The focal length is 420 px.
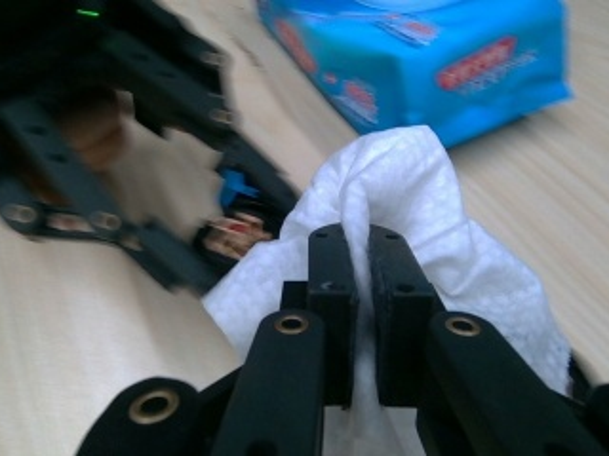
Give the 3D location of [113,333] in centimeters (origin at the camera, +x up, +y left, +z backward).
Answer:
(-4.5, 8.2, -17.8)

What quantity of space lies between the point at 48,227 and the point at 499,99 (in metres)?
0.218

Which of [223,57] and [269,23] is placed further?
[269,23]

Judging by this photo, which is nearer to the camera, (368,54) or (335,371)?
(335,371)

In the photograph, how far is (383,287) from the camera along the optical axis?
0.249 ft

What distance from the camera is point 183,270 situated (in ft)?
0.426

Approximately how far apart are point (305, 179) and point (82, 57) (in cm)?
12.2

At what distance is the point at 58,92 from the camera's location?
0.453 ft

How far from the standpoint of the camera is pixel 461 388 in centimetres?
5.4

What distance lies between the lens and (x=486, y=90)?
0.215 meters

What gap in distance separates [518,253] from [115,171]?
0.217 meters

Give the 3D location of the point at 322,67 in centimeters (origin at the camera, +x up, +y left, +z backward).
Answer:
(9.5, -1.1, -24.4)

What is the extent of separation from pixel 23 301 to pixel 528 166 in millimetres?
267

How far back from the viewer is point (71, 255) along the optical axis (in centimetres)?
20.1

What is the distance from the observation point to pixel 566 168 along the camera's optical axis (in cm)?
23.2

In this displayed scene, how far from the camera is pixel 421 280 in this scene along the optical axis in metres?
0.075

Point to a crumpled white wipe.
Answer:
(404, 181)

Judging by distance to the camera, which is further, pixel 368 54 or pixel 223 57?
pixel 368 54
